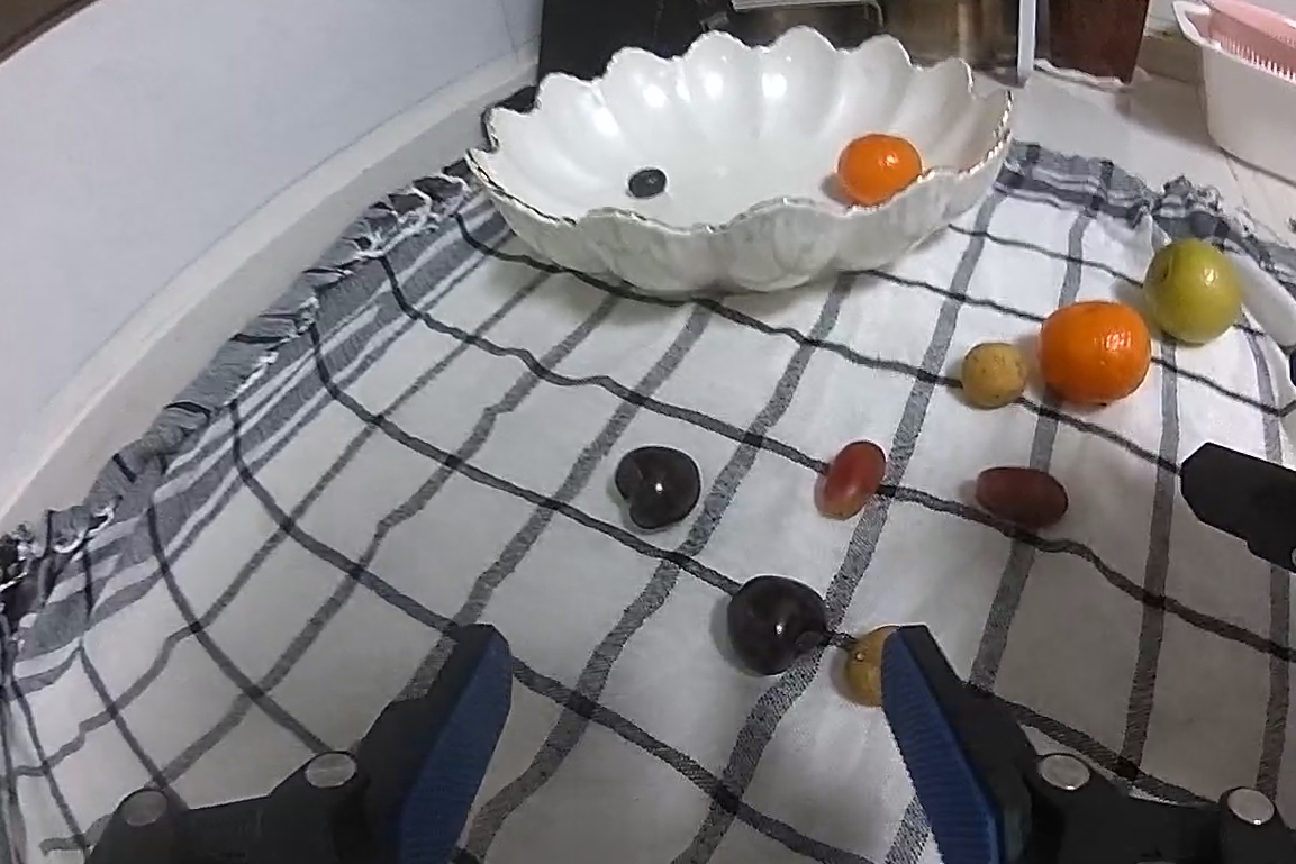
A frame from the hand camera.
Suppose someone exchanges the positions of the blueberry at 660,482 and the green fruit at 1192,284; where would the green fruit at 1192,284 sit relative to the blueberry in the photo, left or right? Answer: Left.
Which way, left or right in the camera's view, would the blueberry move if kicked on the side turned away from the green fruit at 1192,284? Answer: Right.
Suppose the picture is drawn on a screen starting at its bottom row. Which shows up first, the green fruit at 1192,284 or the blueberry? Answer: The blueberry.
